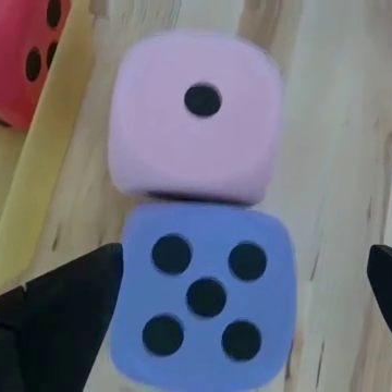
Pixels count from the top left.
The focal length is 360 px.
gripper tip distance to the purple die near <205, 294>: 1.9 inches
